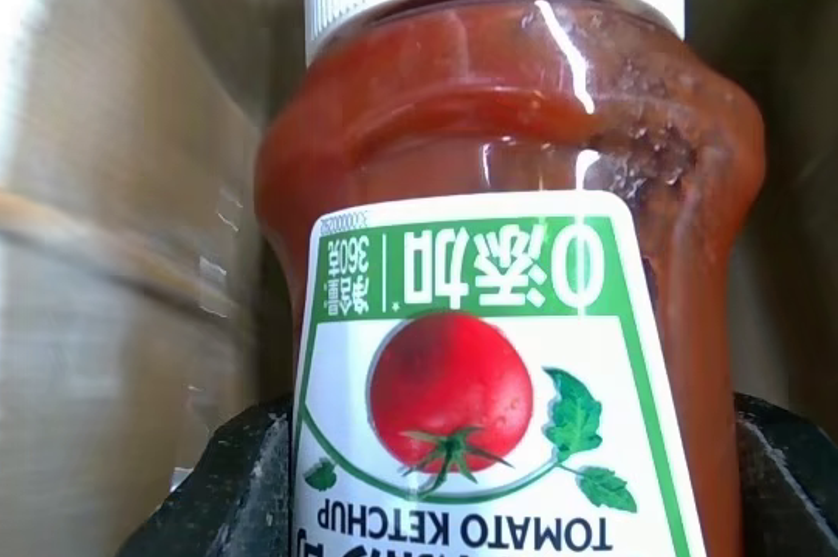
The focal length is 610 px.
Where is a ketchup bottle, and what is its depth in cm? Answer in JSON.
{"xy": [508, 178], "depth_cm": 6.3}
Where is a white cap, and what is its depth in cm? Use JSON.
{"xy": [340, 2], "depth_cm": 7.3}
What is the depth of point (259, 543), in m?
0.07
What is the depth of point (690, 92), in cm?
6.8
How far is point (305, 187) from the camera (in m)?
0.07
